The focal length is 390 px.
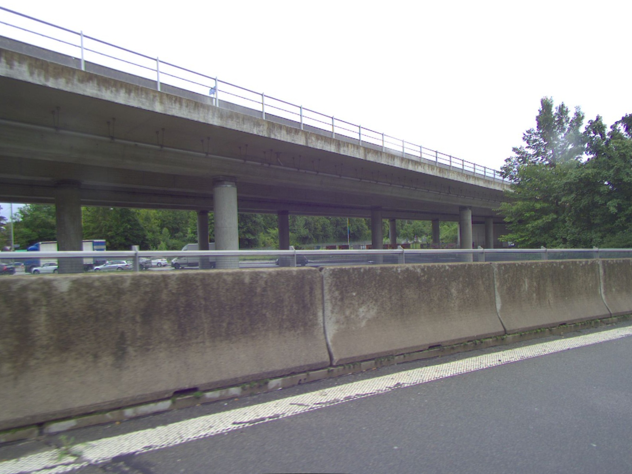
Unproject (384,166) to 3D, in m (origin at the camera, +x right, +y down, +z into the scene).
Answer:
(4.34, -4.36, 25.06)

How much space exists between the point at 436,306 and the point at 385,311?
89cm

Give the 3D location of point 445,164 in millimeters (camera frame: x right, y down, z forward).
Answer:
(10826, -5783, 32726)

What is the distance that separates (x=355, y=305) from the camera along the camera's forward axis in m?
4.46

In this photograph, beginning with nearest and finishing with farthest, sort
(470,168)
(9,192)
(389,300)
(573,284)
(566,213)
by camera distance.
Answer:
(389,300) → (573,284) → (566,213) → (9,192) → (470,168)

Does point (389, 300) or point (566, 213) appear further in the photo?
point (566, 213)

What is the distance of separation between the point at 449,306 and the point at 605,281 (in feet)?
14.0

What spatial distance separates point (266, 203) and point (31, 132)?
28.1 meters

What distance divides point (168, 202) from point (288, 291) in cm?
3161

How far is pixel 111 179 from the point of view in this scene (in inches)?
869

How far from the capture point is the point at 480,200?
43.1 metres

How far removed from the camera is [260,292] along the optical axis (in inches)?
152

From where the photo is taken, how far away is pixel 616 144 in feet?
47.8

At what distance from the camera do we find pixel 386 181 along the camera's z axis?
27.0 metres

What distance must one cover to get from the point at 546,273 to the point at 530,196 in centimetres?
1685

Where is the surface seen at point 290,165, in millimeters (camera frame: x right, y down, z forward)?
(-1447, -3874, 22045)

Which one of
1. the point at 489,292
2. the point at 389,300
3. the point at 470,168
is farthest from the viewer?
the point at 470,168

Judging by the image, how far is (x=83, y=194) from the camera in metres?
28.0

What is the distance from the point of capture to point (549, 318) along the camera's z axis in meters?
6.27

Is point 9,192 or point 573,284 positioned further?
point 9,192

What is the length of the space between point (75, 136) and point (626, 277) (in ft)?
51.0

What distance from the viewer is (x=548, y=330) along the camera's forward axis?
619 centimetres

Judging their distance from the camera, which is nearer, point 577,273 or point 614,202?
point 577,273
